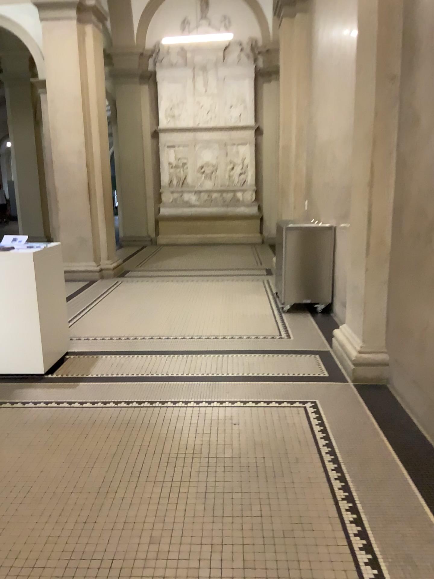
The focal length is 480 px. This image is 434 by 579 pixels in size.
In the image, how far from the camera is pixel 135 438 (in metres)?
2.83

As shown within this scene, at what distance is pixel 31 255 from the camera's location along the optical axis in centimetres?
368

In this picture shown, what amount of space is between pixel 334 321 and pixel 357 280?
117cm

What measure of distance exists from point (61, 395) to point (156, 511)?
5.00ft

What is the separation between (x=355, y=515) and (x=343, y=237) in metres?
2.90

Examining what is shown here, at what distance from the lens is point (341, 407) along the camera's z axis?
3.17 m

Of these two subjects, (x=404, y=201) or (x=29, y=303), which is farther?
(x=29, y=303)

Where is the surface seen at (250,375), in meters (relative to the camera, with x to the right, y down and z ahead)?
(0.27, 0.72, 3.76)

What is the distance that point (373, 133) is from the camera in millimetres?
3385

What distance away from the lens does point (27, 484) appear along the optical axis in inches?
94.8

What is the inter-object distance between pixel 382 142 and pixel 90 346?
3.04m

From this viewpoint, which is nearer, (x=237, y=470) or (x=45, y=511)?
(x=45, y=511)

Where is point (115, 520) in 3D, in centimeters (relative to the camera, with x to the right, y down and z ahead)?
(-45, 106, 214)

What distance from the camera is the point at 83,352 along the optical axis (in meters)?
4.36

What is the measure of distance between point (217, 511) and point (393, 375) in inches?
74.2

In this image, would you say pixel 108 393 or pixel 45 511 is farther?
pixel 108 393

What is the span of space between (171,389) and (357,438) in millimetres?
1384

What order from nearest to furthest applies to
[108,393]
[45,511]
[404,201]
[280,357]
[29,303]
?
[45,511] → [404,201] → [108,393] → [29,303] → [280,357]

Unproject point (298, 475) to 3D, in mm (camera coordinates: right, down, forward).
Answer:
(420, 978, 2447)

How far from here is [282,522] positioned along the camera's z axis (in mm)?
2105

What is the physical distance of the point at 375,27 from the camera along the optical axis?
3.24 meters

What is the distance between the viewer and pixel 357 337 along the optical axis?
369 centimetres

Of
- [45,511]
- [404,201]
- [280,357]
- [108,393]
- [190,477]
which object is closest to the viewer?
[45,511]
